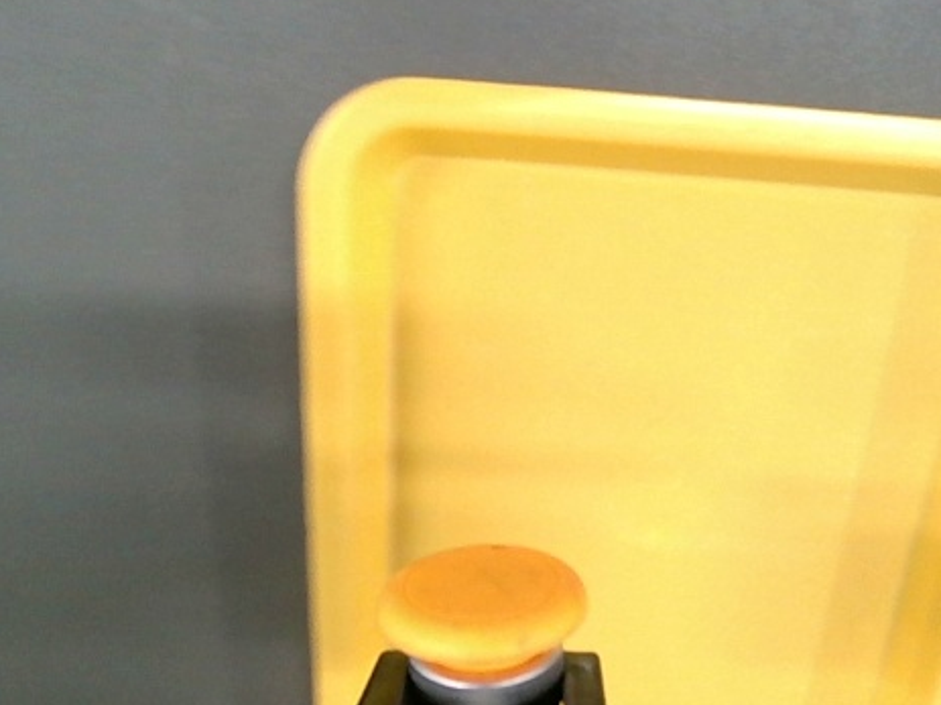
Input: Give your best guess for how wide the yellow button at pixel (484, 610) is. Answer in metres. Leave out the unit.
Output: 0.037
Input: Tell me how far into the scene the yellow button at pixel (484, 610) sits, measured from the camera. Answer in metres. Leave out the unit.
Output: 0.143
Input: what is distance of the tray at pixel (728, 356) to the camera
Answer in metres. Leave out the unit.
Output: 0.295
